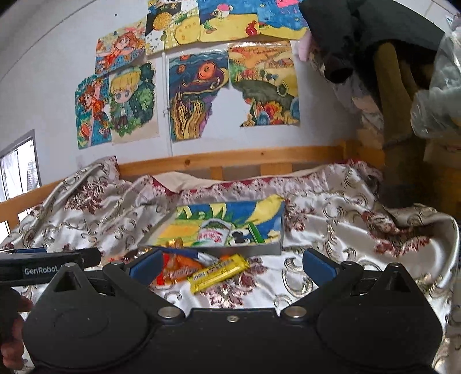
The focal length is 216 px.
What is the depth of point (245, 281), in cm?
34.4
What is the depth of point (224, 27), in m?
0.69
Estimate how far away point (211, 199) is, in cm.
72.2
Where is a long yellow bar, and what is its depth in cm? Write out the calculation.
Pixel: (219, 272)
Endpoints: (189, 287), (245, 259)
Size in the image = sqrt((245 - 189)^2 + (287 - 259)^2) = 63 px
Real size ≈ 11.0 cm
Distance = focal length * real size / size in the image = 216 * 11.0 / 63 = 37.7 cm
